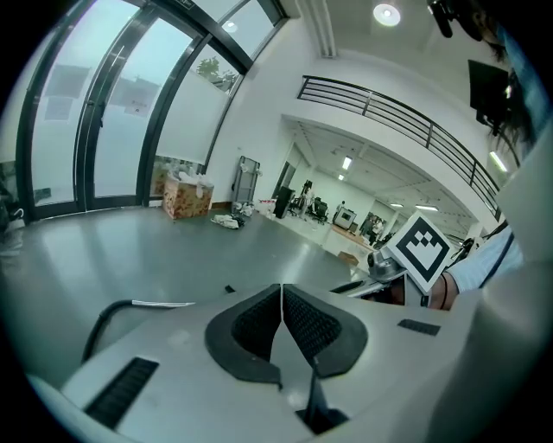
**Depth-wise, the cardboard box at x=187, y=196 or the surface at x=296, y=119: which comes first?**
cardboard box at x=187, y=196

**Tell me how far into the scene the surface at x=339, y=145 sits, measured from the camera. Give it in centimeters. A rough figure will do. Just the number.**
370

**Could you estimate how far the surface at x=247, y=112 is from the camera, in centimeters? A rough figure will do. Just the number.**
184

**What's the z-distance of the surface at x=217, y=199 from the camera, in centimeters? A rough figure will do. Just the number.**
235

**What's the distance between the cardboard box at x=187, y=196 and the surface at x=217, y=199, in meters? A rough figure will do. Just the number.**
0.83

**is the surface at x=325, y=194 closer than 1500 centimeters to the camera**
Yep.

